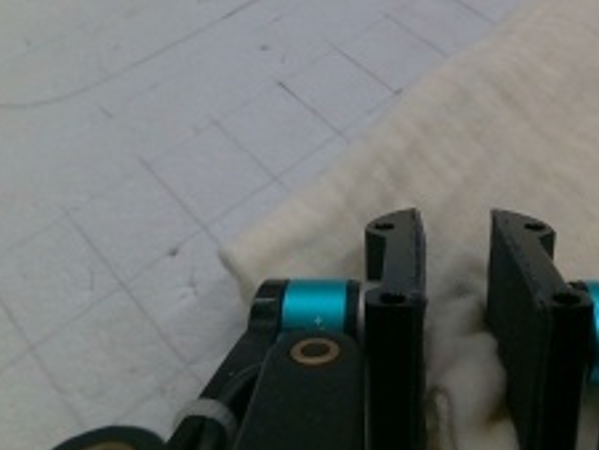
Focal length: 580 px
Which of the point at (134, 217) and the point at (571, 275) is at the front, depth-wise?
That would be the point at (571, 275).
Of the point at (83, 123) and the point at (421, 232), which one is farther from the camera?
That's the point at (83, 123).
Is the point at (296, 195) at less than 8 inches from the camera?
yes
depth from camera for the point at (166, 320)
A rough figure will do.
About 5 inches.
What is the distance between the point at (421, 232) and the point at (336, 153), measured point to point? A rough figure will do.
That's roughly 2 inches.
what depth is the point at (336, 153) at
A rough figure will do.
Looks like 6 inches.
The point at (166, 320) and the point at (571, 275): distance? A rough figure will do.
Estimated: 3 inches.
